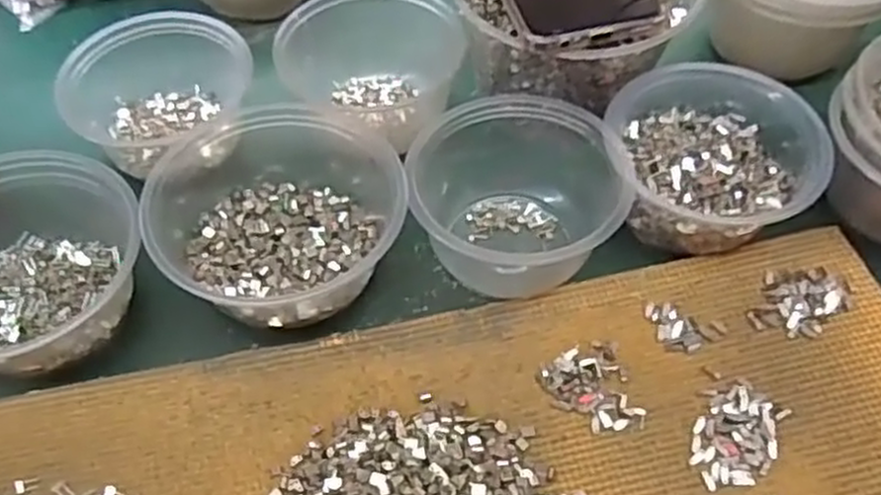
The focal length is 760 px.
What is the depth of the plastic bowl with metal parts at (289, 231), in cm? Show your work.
Opposite edges: (139, 215), (406, 215)
True span ≈ 14.8 cm
Span in the image = 406 − 139 = 267 px
Distance = focal length × true span ÷ span in the image = 760 × 14.8 ÷ 267 = 42.1 cm
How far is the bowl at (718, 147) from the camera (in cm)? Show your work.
Opposite edges: (605, 122), (824, 122)
True span ≈ 12.2 cm
Span in the image = 824 − 605 = 219 px
Distance = focal length × true span ÷ span in the image = 760 × 12.2 ÷ 219 = 42.3 cm
